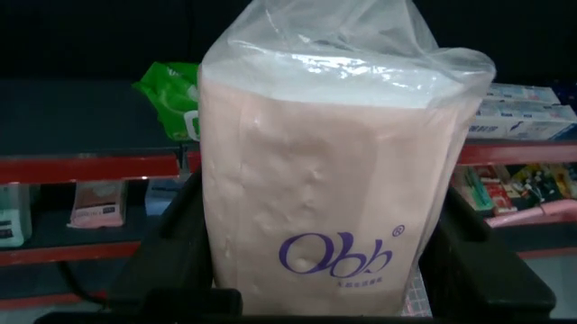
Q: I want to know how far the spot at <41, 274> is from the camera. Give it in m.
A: 1.004 m
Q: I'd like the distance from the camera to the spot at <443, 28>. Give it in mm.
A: 668 mm
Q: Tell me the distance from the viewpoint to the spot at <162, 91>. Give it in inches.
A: 13.6 in
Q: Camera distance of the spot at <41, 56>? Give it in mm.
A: 497 mm
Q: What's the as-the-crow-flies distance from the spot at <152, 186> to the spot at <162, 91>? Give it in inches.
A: 19.4 in
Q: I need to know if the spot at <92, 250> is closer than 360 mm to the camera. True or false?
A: False
